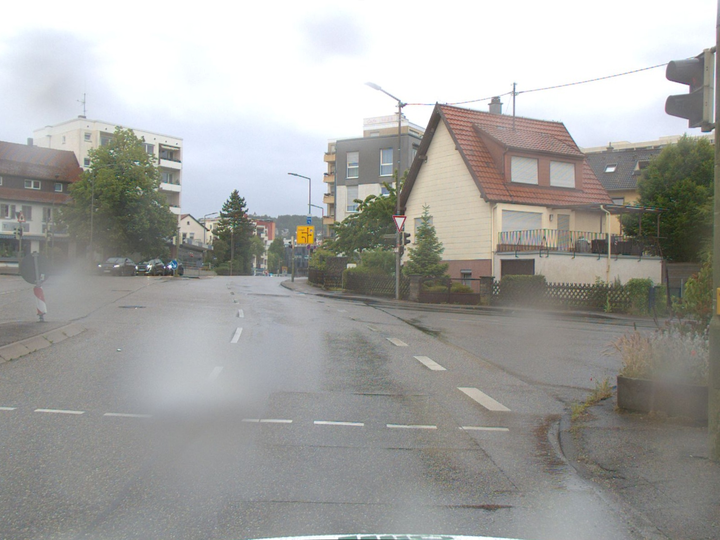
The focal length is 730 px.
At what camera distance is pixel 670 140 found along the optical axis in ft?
137

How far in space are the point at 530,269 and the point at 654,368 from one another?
23.9 metres

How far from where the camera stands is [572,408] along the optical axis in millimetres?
7853

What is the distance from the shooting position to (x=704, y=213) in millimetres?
38549

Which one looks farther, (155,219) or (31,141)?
(31,141)

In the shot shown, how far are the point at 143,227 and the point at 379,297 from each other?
46047 millimetres

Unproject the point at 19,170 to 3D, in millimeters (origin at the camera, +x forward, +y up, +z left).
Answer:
(75305, 9831, 35371)

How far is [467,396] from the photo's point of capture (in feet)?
28.9

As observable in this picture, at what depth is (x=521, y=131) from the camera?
3745 cm

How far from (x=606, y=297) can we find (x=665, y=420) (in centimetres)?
2116

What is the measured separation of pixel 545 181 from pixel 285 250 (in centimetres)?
3116

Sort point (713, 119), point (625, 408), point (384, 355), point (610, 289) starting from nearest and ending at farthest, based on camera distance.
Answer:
1. point (713, 119)
2. point (625, 408)
3. point (384, 355)
4. point (610, 289)

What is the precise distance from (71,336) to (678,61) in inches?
444

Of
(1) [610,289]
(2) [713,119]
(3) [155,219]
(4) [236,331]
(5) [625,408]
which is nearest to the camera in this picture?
(2) [713,119]

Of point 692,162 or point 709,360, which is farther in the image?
point 692,162

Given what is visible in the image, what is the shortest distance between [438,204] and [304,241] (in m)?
27.3

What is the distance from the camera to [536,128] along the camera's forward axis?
126 ft

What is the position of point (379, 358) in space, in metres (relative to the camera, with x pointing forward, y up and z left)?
(11.88, -1.38, -0.32)

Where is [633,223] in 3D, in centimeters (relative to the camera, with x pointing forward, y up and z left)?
(4161, 255, -1567)

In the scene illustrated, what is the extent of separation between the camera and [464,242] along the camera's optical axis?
34.5 m

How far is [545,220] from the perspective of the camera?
112ft

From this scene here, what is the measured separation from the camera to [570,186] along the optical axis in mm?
35880

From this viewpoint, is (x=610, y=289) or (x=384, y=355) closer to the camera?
(x=384, y=355)
